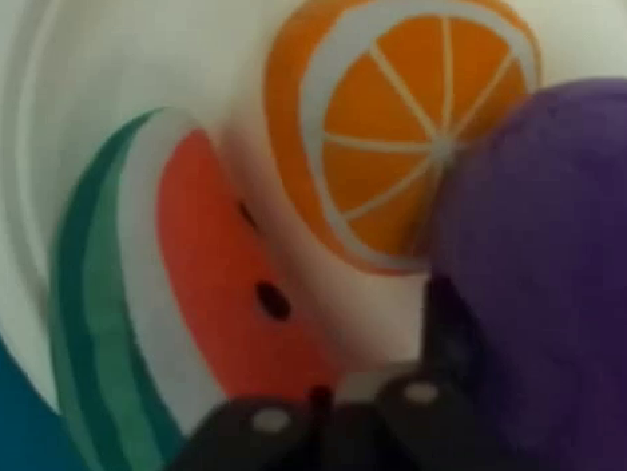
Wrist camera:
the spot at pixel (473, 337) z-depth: 14.9 cm
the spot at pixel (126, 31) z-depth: 20.5 cm
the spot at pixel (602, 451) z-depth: 14.0 cm
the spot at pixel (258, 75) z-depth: 20.7 cm
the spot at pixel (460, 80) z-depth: 19.8 cm
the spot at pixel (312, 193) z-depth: 20.8 cm
